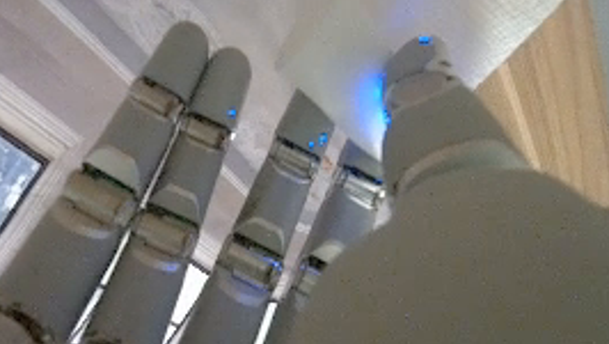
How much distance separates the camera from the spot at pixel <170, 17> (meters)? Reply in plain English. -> From the lens, the spot at pixel <170, 17> is about 0.453 meters away.
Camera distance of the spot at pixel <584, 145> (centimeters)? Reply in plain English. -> Along the camera's viewing axis, the spot at pixel <584, 145> is 53.0 centimeters out.
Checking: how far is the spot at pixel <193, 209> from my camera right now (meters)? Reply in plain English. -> The distance from the camera to the spot at pixel <193, 209> is 0.117 meters.
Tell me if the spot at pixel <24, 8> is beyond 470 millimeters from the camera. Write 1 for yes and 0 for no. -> 0
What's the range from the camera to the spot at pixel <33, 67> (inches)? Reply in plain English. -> Relative to the camera, the spot at pixel <33, 67> sits at a depth of 15.0 inches.
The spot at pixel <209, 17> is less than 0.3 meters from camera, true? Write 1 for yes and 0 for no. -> 0
